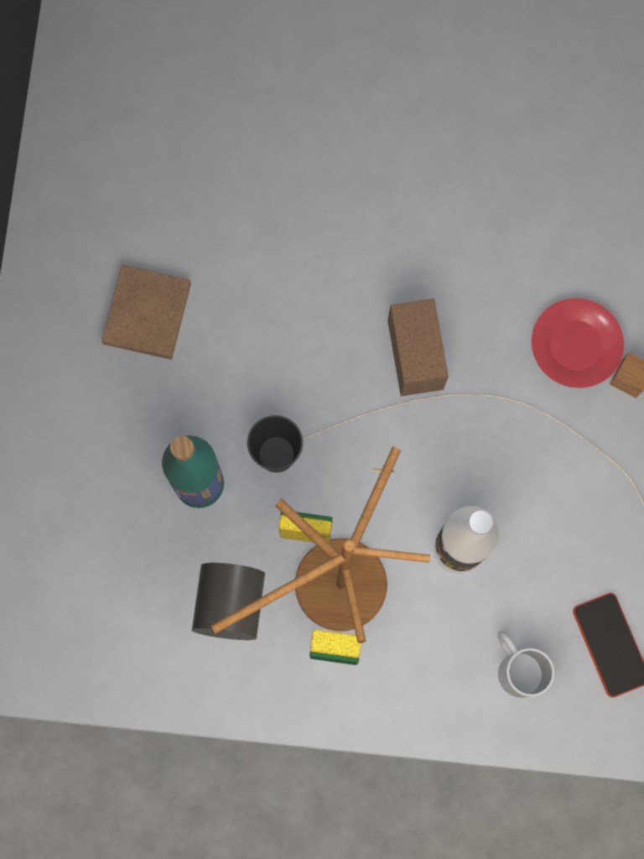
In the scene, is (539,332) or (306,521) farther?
(539,332)

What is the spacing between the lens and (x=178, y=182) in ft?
7.562

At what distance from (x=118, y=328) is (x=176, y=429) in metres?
0.180

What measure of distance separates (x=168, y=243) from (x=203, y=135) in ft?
0.617

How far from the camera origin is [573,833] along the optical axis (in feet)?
9.876

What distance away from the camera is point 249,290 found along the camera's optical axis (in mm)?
2271

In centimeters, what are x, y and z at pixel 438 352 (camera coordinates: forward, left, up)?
(216.1, -17.4, 11.4)

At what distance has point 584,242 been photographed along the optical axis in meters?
2.290

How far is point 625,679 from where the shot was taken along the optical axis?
7.053 ft

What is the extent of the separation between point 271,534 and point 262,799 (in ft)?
3.362

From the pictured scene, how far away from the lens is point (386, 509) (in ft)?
7.235

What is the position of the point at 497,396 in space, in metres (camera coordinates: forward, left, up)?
(2.236, -0.270, 0.051)

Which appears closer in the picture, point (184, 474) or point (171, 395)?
point (184, 474)

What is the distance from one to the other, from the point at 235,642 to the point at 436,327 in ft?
1.826

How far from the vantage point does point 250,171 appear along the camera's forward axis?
230.9cm

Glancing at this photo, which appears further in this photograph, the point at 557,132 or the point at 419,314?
the point at 557,132

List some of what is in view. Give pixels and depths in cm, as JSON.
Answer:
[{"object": "bottle", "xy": [193, 471], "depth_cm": 198.7}, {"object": "box", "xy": [418, 347], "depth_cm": 216.3}]

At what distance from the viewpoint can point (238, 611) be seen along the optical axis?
175.5 cm
